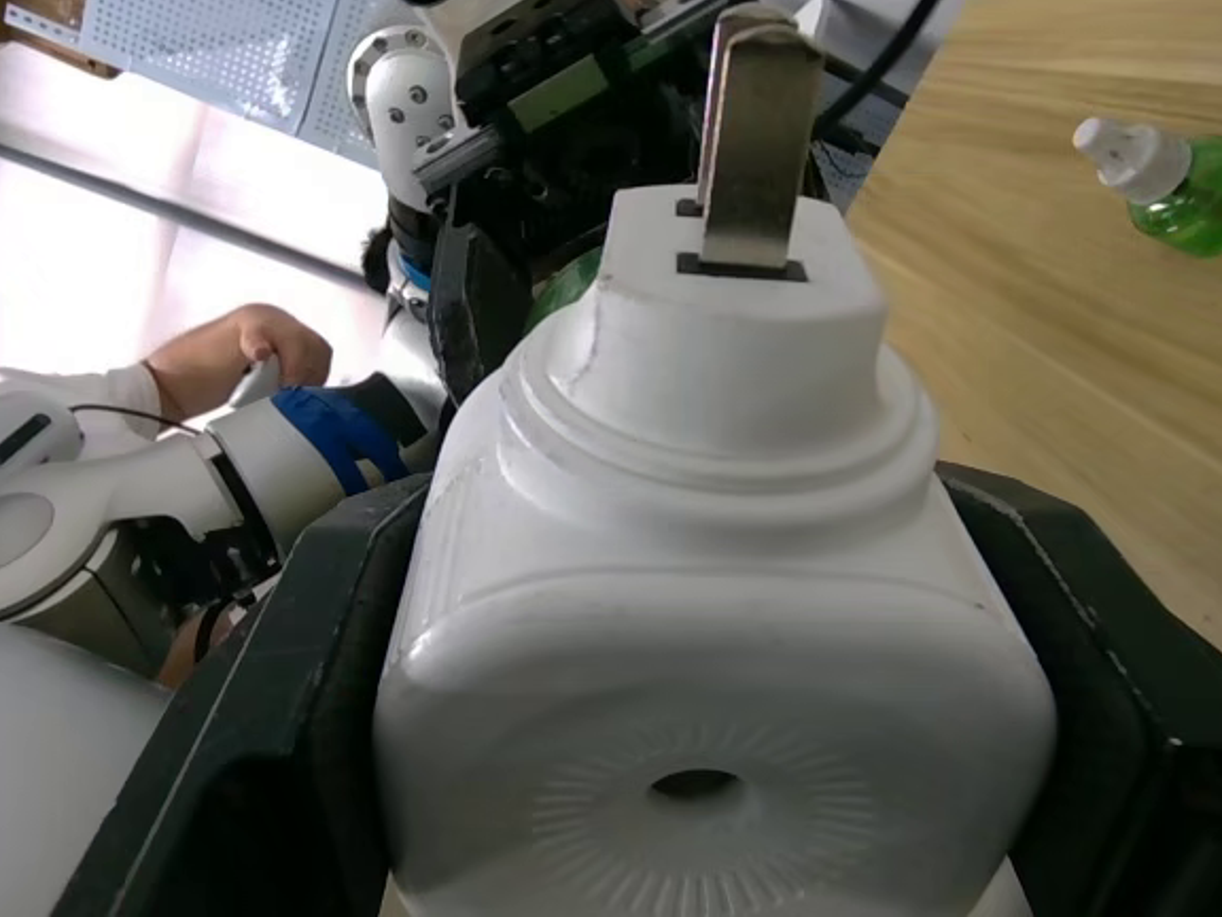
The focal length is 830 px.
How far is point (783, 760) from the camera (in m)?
0.066
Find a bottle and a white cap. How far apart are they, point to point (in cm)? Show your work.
Bottle: pixel (1201, 194), depth ≈ 33.0 cm
White cap: pixel (1144, 162), depth ≈ 32.6 cm
Difference in the image plane ≈ 2.8 cm
Depth difference = 33.0 - 32.6 = 0.4 cm
Straight-line distance = √(difference in the image plane² + depth difference²) = √(2.8² + 0.4²) = 2.8 cm
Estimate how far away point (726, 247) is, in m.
0.067
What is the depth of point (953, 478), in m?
0.083
